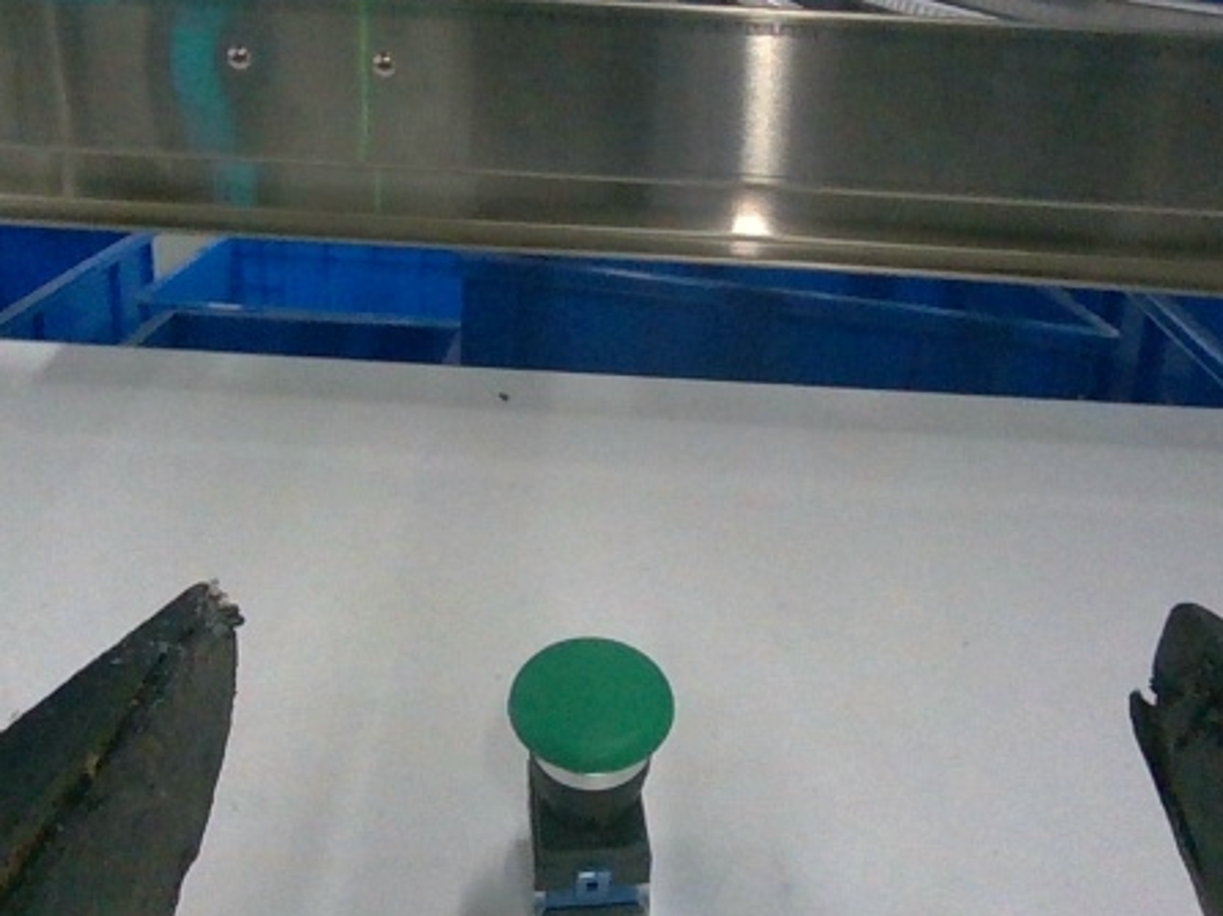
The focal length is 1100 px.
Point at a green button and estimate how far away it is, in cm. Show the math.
Position in the image: (590, 706)
Opposite edges: (508, 706), (673, 706)
Size in the image = 673 - 508 = 165 px
Real size ~ 3.7 cm
Distance = focal length * real size / size in the image = 1100 * 3.7 / 165 = 24.7 cm
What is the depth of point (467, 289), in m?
0.778
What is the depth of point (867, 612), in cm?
38.5
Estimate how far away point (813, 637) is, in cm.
37.5
